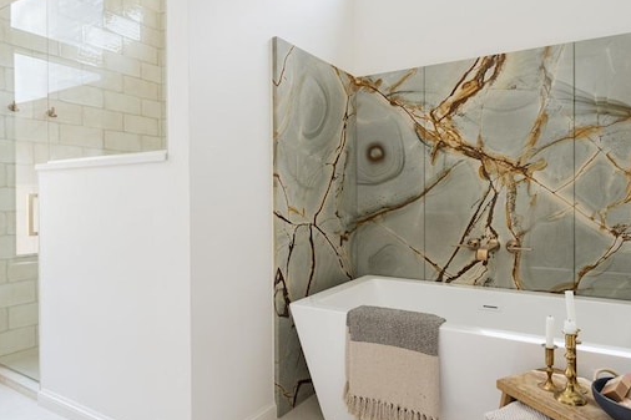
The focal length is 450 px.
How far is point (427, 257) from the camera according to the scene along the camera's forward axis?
2890mm

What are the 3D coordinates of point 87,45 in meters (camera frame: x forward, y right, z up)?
(2.53, -1.22, 0.88)

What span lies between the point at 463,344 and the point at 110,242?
1.68 m

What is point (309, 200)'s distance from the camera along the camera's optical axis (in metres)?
2.69

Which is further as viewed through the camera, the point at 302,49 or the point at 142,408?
the point at 302,49

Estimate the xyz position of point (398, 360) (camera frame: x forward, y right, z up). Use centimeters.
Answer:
(188, 35, -64)

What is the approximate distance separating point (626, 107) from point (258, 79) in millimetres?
1909

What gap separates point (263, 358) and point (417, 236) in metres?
1.26

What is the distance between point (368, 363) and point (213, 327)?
0.71m

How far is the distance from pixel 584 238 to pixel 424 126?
1147 millimetres

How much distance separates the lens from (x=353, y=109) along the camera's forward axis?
316 centimetres

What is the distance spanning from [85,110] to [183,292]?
1.31m

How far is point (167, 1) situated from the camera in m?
2.00

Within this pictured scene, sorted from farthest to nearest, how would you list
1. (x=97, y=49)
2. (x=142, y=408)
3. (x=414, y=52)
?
(x=414, y=52)
(x=97, y=49)
(x=142, y=408)

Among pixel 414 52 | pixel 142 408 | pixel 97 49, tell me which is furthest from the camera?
pixel 414 52

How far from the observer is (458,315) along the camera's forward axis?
2.63m

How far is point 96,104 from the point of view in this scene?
255cm

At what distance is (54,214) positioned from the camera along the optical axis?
2478 mm

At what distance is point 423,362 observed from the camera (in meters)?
1.81

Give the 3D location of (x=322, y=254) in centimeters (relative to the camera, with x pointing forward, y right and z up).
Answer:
(279, 5, -28)

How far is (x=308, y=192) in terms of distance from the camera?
2.68 metres

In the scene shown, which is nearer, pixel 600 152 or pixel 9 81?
pixel 600 152

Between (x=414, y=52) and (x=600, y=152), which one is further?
(x=414, y=52)
